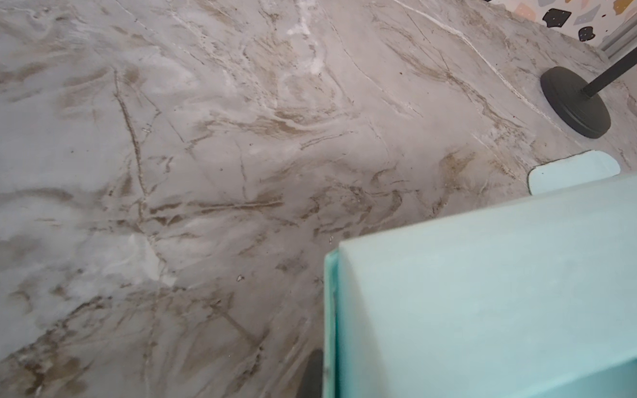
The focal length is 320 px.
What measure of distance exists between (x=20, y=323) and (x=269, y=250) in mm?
116

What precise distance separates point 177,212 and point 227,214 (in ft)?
0.092

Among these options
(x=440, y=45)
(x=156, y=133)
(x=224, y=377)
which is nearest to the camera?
(x=224, y=377)

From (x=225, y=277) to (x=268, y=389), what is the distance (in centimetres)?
5.9

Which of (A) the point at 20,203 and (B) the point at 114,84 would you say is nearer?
(A) the point at 20,203

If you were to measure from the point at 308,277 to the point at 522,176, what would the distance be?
0.263 meters

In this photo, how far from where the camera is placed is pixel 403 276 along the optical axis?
0.213 ft

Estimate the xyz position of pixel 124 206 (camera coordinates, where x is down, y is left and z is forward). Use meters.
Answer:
(0.004, 0.108, 0.190)

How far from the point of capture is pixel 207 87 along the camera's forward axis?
0.243 meters

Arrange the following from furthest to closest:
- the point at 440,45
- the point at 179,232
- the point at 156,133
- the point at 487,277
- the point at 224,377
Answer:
the point at 440,45, the point at 156,133, the point at 179,232, the point at 224,377, the point at 487,277

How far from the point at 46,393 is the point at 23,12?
0.216m

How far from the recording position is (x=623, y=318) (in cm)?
5.8

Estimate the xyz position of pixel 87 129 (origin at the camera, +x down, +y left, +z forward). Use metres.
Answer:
(-0.039, 0.136, 0.201)

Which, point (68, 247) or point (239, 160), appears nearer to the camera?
point (68, 247)

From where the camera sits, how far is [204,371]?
0.170m

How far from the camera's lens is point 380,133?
285mm

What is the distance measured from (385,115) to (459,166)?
0.085 m

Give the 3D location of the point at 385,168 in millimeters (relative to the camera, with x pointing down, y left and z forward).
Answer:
(-24, -57, 269)

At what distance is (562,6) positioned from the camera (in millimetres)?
562

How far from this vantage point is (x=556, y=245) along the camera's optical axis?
0.068m

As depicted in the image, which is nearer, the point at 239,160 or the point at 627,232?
the point at 627,232

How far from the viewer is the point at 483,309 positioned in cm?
5.9

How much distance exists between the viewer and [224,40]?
0.269 m
